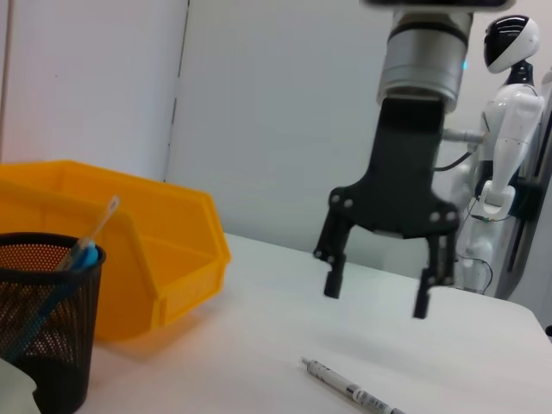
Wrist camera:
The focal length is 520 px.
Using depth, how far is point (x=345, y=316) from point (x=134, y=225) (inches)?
11.3 in.
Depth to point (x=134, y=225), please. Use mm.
409 mm.
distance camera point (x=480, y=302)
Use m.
0.728 m.
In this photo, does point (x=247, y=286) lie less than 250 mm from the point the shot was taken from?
No.
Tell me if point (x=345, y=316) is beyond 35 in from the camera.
No.
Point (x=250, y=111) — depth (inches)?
33.6 in.
